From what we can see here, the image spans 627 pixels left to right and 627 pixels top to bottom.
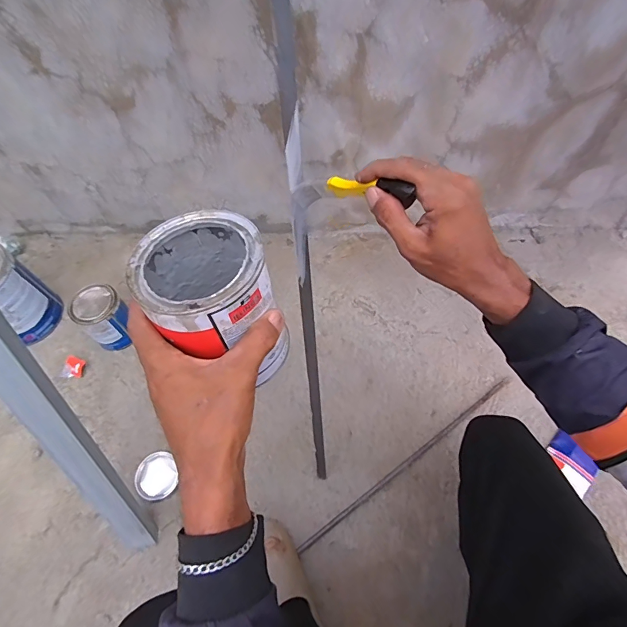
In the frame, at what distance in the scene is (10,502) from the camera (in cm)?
80.0

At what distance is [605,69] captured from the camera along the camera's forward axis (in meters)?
0.722

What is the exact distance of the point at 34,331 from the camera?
0.948m

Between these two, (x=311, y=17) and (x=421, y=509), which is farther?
(x=421, y=509)

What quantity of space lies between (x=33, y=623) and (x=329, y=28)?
113.3 centimetres

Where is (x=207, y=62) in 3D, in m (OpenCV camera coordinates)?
(-0.188, -0.445, 0.719)

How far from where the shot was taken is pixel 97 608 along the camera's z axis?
0.717m

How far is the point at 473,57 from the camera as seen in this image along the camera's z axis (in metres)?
0.710

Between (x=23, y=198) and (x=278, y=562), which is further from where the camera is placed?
(x=23, y=198)

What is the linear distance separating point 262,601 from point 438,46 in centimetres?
81.2

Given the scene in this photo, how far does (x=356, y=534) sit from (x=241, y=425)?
0.602 m

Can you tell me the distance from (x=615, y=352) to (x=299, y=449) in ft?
2.055

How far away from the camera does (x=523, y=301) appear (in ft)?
1.099

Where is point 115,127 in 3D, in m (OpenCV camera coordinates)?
(-0.408, -0.382, 0.834)

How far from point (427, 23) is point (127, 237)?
0.879 meters

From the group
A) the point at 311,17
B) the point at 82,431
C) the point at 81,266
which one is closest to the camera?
the point at 82,431

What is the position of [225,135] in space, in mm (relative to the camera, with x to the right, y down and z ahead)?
(-187, -377, 860)

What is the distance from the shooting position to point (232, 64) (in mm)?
721

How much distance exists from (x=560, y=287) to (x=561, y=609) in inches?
29.71

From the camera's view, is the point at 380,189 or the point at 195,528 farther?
the point at 380,189

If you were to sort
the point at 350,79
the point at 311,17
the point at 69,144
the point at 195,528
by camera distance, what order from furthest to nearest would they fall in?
the point at 69,144 → the point at 350,79 → the point at 311,17 → the point at 195,528

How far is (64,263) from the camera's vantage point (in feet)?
3.592

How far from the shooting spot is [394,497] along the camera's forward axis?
78.6cm
